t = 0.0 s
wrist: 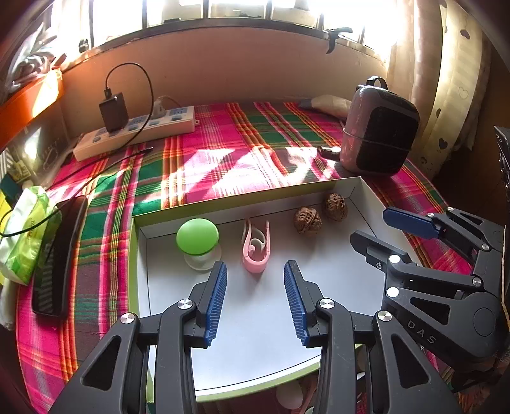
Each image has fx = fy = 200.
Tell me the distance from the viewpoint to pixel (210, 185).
Roughly 0.220 metres
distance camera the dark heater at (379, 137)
Roughly 0.202 metres
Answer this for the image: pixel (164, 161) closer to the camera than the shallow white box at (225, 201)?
No
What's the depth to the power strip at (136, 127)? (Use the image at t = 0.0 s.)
Roughly 0.269 metres
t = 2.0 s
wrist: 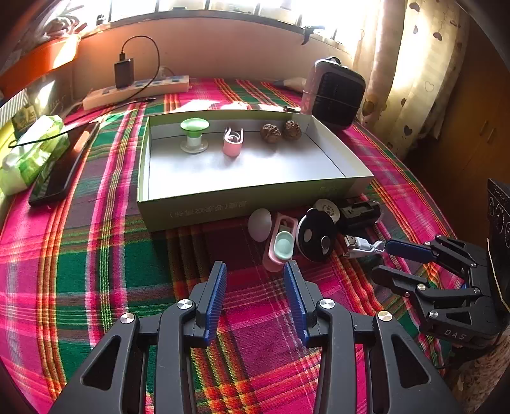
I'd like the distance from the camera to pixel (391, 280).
Roughly 0.128 metres
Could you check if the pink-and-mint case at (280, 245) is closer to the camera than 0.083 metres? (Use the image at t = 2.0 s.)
No
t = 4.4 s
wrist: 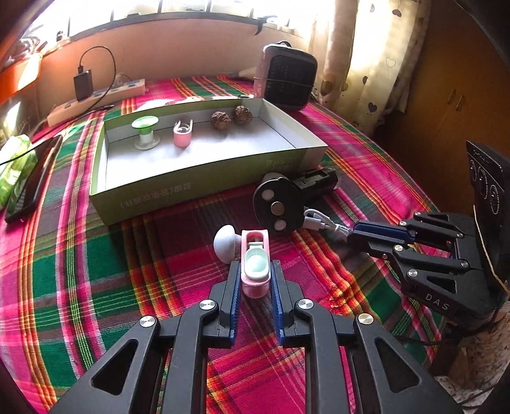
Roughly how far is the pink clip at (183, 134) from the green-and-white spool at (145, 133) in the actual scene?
Roughly 0.047 metres
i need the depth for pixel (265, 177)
Roughly 0.175 metres
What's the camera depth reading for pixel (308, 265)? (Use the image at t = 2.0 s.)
Roughly 0.154 metres
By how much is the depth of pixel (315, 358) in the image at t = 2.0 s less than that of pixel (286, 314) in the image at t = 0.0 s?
0.033 metres
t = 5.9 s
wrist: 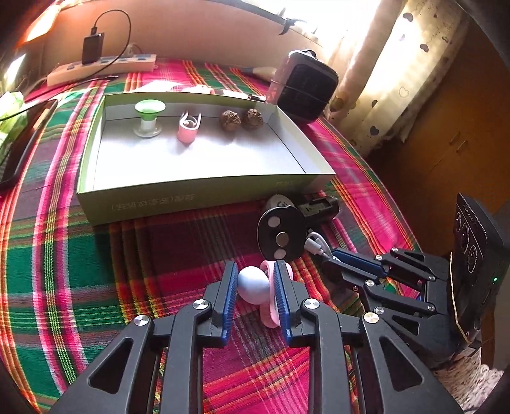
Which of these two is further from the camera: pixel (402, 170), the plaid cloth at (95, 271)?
Pixel (402, 170)
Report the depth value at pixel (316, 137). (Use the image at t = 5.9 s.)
Roughly 0.350 metres
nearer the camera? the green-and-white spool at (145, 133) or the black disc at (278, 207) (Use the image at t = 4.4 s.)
The black disc
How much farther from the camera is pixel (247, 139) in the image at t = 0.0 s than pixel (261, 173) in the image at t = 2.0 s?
0.087 metres
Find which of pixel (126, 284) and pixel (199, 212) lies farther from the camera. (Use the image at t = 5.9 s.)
Pixel (199, 212)
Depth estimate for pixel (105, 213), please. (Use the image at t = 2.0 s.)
Roughly 0.142 metres
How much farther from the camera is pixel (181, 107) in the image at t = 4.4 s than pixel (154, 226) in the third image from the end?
0.084 metres
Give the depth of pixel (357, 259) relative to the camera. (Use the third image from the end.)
Roughly 0.167 metres
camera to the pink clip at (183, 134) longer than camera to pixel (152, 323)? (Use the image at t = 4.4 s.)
Yes
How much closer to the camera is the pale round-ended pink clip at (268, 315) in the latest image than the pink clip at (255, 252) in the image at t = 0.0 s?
0.042 metres
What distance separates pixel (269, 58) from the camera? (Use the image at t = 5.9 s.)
Roughly 0.463 metres
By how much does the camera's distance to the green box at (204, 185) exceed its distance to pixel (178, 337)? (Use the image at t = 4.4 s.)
Roughly 0.101 metres
